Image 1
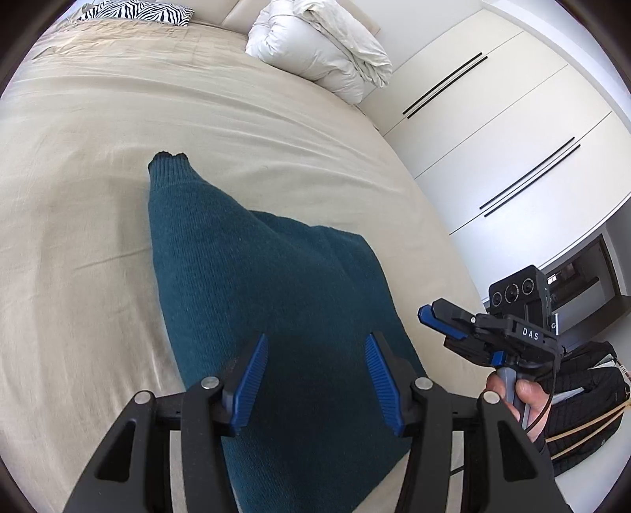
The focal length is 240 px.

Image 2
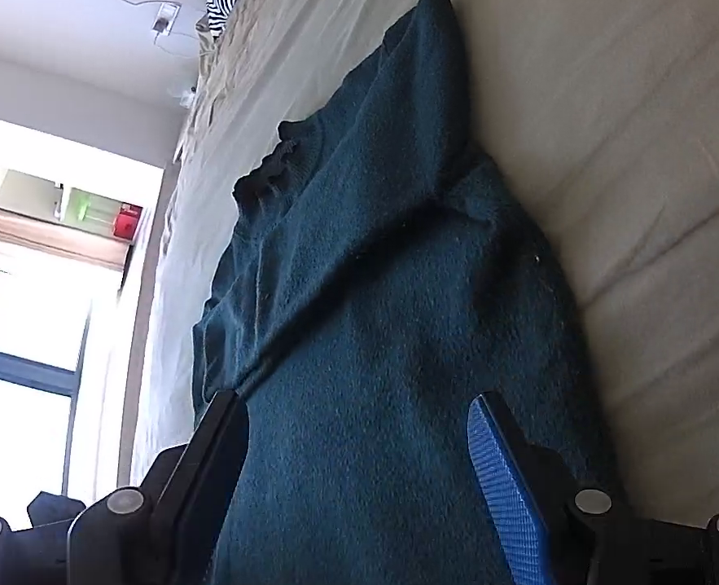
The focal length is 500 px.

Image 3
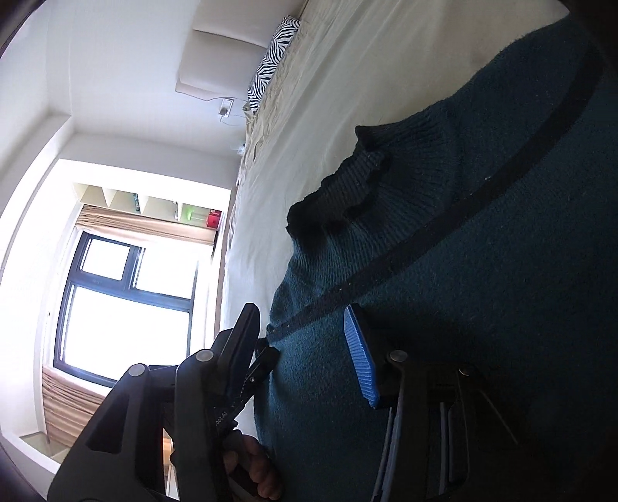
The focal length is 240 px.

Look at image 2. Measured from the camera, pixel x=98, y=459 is 201.7 cm away.
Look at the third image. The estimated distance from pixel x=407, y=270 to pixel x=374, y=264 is 2.3 cm.
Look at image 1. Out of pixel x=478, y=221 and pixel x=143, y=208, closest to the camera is pixel x=143, y=208.
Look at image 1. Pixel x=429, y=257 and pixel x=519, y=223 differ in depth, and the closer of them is pixel x=429, y=257.
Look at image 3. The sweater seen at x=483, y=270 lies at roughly 6.6 cm from the camera.
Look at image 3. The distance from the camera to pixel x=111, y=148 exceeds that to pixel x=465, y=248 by 136.4 cm.
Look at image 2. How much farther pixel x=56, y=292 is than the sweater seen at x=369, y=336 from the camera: 221.7 cm.
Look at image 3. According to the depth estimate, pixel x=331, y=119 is 19.1 cm from the camera.
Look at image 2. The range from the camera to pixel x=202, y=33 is 153.8 cm.
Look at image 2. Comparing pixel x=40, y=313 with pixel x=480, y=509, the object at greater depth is pixel x=40, y=313.
